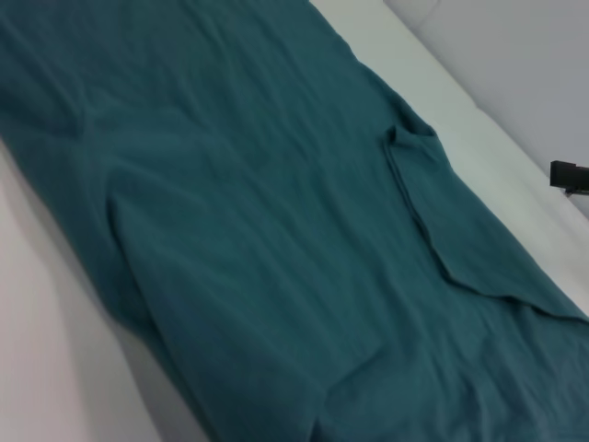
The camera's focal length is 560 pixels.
### Farther one, pixel (x=160, y=151) or pixel (x=111, y=268)?
pixel (x=160, y=151)

### Farther one, pixel (x=87, y=362) or pixel (x=449, y=15)?
pixel (x=449, y=15)

### Farther one, pixel (x=226, y=204) or pixel (x=439, y=219)?
pixel (x=439, y=219)

### From the camera, how far is pixel (x=548, y=306) (inches)? Roughly is fine.
approximately 19 in

### how far apart pixel (x=160, y=151) and pixel (x=439, y=219)
Give it in inches. Roughly is fine.
approximately 10 in

### Find the real distance, not the image one, between pixel (x=226, y=204) and pixel (x=111, y=268). Give it in inches. Roughly is fine.
approximately 4 in

